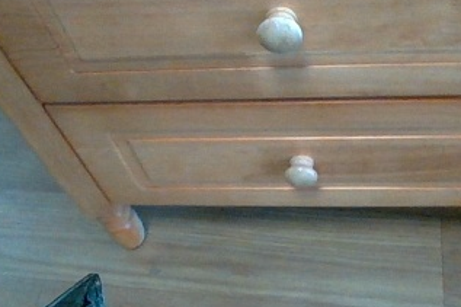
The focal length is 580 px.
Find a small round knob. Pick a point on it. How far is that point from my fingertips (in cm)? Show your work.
Where the fingertips would meet: at (328, 290), depth ≈ 10.0 cm
Small round knob: at (279, 29), depth ≈ 31.9 cm
Forward = object depth − fingertip depth = 31.9 − 10.0 = 21.9 cm
Right of the fingertips ≈ -1.0 cm
Down from the fingertips ≈ -9.4 cm
Total distance = √(forward² + right² + down²) = √(21.9² + (-1.0)² + (-9.4)²) = 23.9 cm
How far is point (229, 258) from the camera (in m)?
0.617
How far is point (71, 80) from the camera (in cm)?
39.5
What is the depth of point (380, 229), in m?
0.616
